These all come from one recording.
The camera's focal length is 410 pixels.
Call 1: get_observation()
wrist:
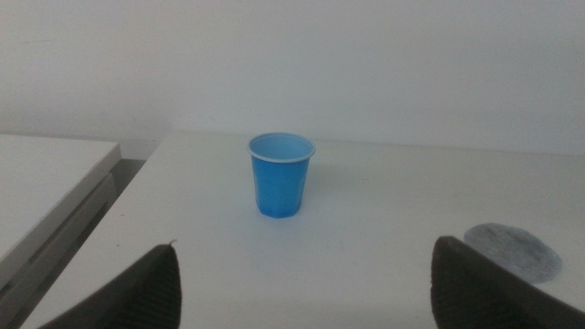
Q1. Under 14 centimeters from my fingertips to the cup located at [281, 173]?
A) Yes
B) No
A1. B

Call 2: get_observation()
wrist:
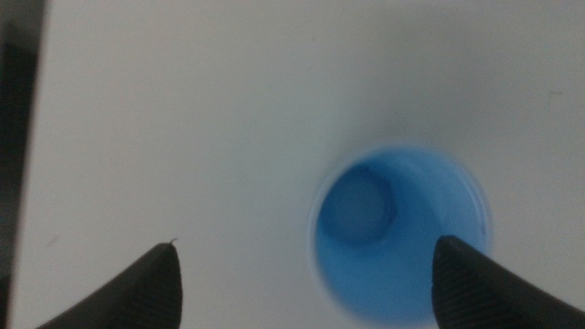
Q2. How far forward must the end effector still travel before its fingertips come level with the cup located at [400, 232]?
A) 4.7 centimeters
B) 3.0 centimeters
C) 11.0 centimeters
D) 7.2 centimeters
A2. C

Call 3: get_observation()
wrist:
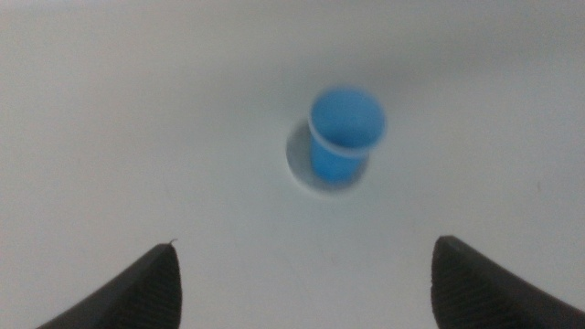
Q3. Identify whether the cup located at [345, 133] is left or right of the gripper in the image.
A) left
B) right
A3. B

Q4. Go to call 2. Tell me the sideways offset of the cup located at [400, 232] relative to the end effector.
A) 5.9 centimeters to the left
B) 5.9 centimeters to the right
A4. B

